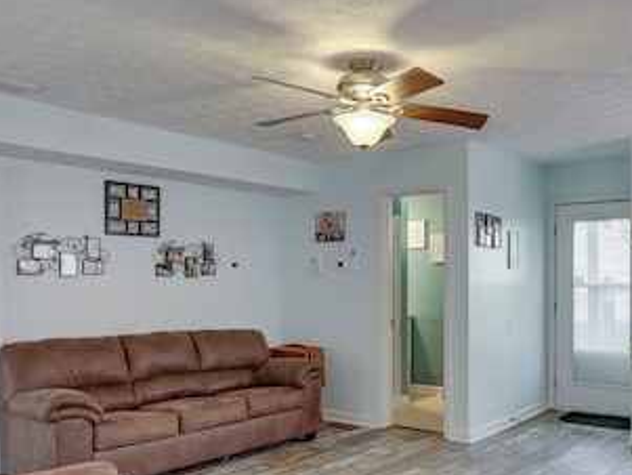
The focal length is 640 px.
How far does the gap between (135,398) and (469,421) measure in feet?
8.64

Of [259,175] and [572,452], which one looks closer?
[572,452]

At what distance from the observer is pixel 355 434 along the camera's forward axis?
5530mm

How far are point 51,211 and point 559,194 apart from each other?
4.59 meters

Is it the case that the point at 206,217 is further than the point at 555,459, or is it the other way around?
the point at 206,217

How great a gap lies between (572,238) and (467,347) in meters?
1.91

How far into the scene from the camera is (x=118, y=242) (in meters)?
5.41

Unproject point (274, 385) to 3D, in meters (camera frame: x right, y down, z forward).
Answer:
(-0.34, 1.29, 5.49)

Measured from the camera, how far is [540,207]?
6287 mm

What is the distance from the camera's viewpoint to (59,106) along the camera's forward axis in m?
4.55

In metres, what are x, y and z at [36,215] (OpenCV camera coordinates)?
(-2.00, -0.14, 4.95)

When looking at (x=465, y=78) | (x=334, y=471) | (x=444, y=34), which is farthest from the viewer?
(x=334, y=471)

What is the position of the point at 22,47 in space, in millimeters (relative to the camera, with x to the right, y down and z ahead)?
(-1434, -927, 3445)

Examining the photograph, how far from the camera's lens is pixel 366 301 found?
231 inches

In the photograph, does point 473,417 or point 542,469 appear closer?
point 542,469

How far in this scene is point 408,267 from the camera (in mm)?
7604

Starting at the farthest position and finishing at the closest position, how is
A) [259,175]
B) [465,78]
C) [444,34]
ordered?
[259,175], [465,78], [444,34]

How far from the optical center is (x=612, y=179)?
19.3 feet

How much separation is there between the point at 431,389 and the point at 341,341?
1.94 m

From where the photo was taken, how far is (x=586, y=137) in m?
5.04

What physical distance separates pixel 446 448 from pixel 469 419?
13.4 inches

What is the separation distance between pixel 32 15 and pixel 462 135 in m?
3.16

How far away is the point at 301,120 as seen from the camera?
4664mm
